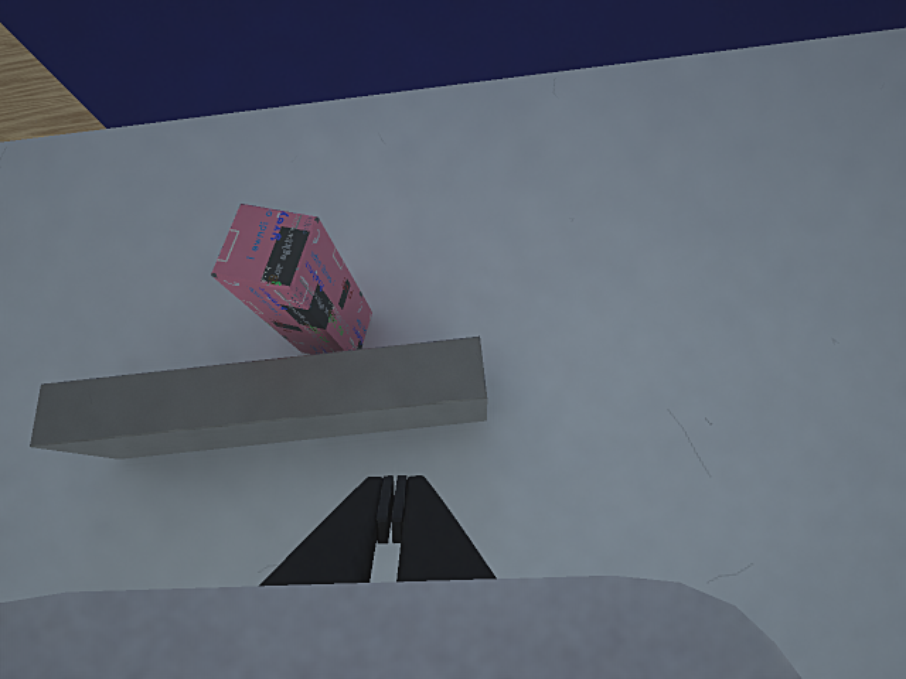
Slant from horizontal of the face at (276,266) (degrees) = 0
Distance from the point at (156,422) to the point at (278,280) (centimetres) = 9.4
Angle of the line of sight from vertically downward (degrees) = 19
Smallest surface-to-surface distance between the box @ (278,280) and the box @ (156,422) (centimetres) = 1.1
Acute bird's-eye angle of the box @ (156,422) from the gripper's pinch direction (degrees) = 4
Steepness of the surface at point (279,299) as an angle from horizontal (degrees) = 90
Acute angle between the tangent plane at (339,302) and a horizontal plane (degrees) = 90
